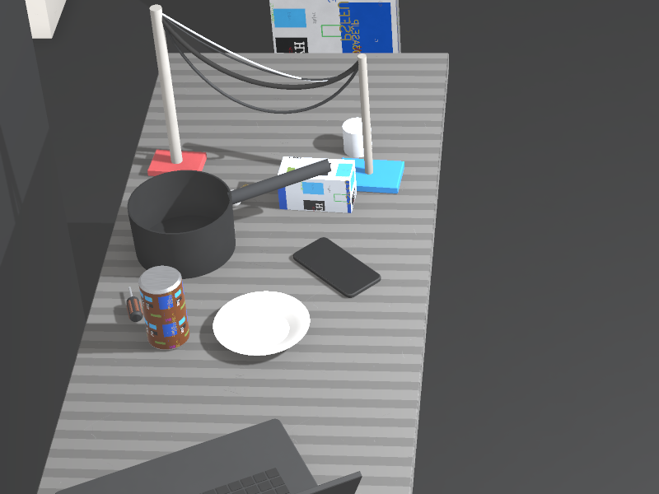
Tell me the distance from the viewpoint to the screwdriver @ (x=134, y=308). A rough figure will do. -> About 3.1 meters
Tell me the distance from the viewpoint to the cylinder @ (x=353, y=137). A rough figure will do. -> About 3.3 meters
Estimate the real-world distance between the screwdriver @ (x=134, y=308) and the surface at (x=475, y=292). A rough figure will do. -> About 1.4 meters
